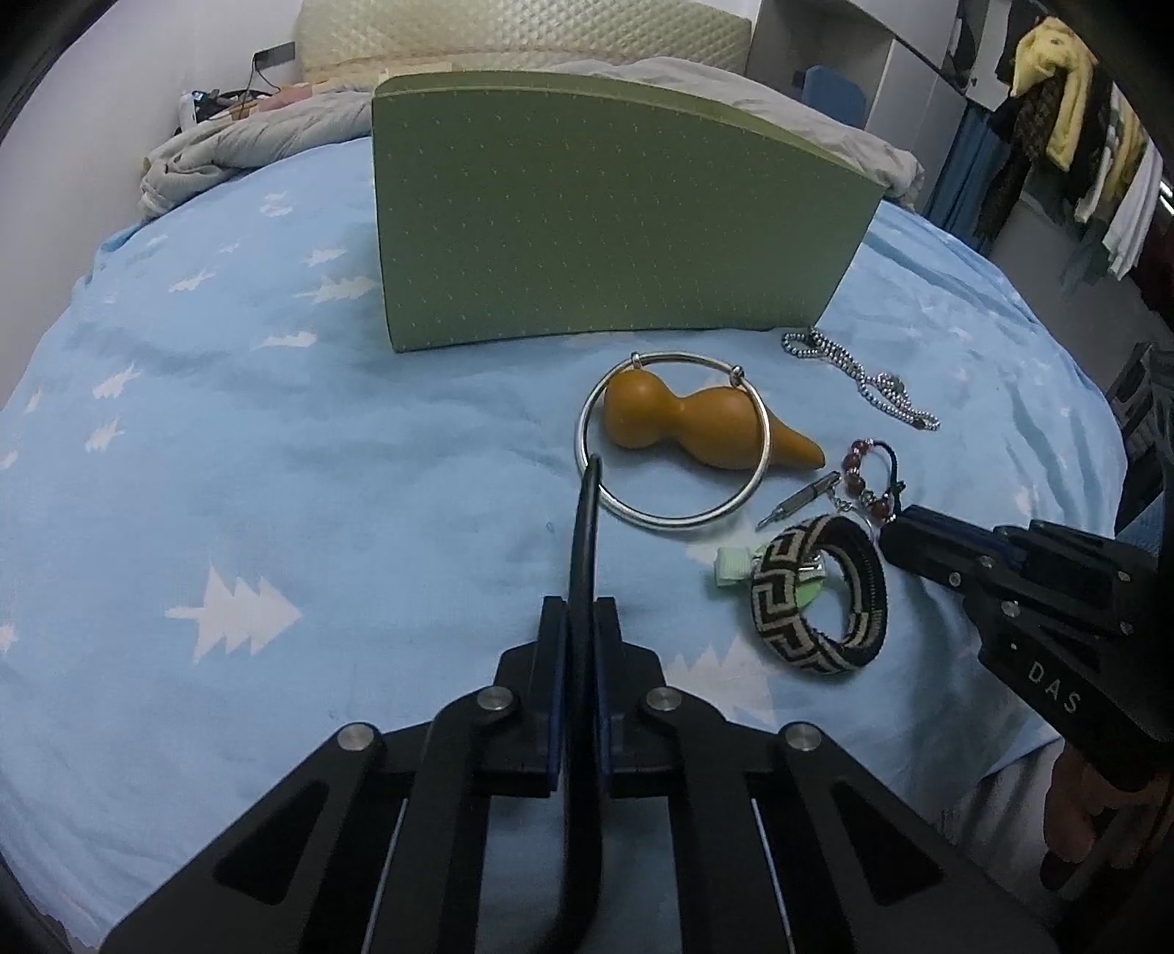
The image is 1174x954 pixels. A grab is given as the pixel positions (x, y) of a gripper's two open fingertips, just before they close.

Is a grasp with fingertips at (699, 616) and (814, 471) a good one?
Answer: No

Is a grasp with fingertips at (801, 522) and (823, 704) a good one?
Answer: Yes

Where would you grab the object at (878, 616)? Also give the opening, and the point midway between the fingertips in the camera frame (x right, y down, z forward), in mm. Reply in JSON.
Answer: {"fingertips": [[779, 505], [834, 724]], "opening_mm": 75, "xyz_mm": [71, 35, 123]}

